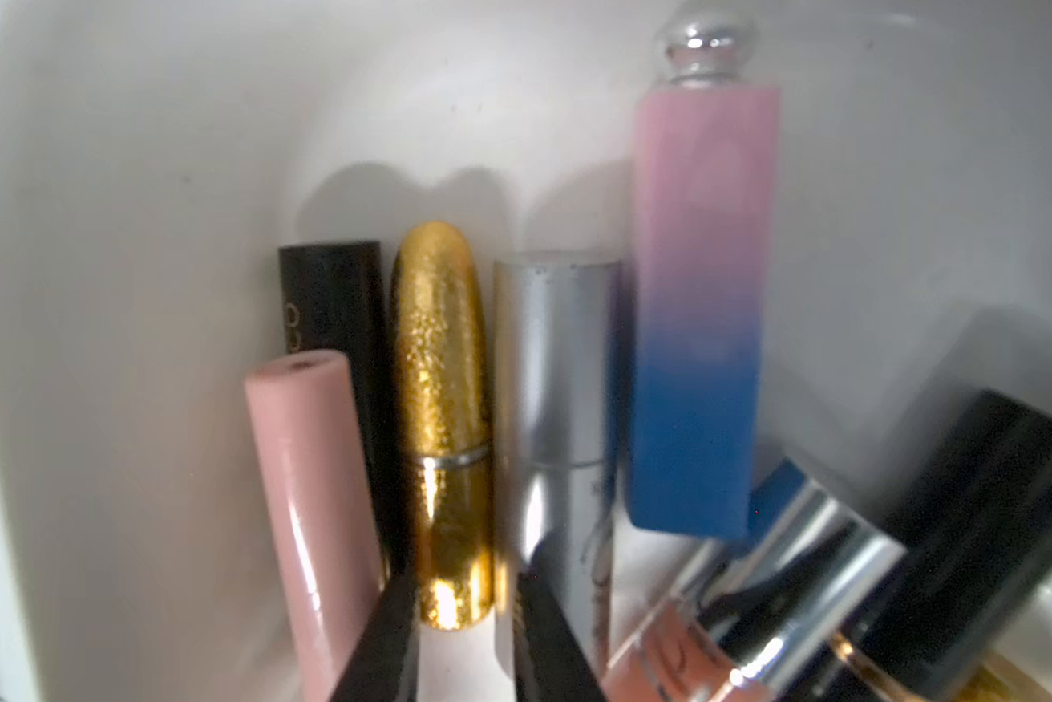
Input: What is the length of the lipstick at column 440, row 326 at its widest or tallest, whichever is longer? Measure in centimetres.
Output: I make the lipstick at column 440, row 326 about 7.2 centimetres.
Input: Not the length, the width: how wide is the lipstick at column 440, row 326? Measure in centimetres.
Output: Somewhere near 1.6 centimetres.
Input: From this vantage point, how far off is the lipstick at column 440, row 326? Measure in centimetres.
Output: Looks like 9.6 centimetres.
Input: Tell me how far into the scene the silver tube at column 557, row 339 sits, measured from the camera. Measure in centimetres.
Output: It's 9.1 centimetres away.
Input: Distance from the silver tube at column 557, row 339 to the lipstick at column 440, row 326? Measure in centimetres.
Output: I'd say 2.1 centimetres.
